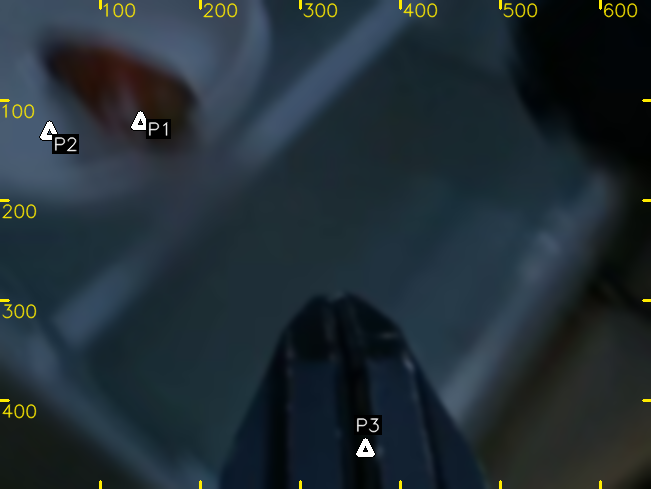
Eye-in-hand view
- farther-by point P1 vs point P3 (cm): 16.2
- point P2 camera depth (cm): 26.0
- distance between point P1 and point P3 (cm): 18.8
